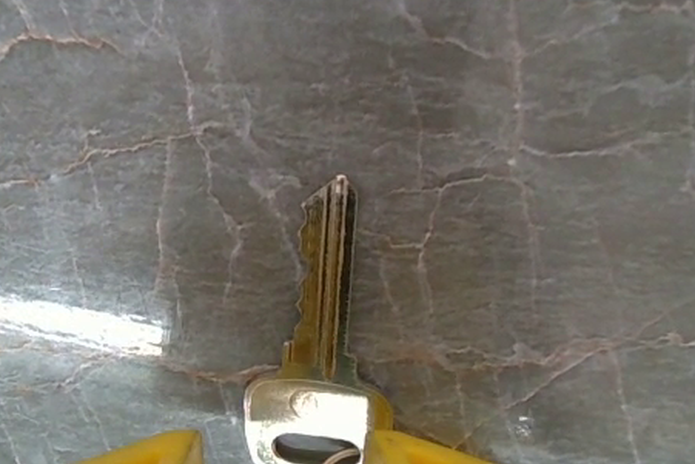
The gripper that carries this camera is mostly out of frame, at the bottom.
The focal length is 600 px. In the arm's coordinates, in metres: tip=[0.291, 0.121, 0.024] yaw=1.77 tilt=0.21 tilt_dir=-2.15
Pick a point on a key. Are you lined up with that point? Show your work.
Key: at (308, 412)
Going straight down, the gripper lands at: (291, 424)
Offset right in the picture ~ 0.004 m
Offset up in the picture ~ 0.002 m
Picture right, in the arm's axes = (cos(yaw), sin(yaw)) = (cos(1.77), sin(1.77)) = (-0.198, 0.980)
Picture up, in the arm's axes = (-sin(yaw), cos(yaw)) = (-0.980, -0.198)
Move = offset right * picture right + offset up * picture up = 0.004 * (-0.198, 0.980) + 0.002 * (-0.980, -0.198) = (-0.003, 0.004) m
New position = tip + move = (0.291, 0.121) + (-0.003, 0.004) = (0.288, 0.125) m
Distance to move = sqrt((-0.003)**2 + 0.004**2) = 0.005 m
Lined up (within 0.02 m)? 0.005 < 0.02, so yes
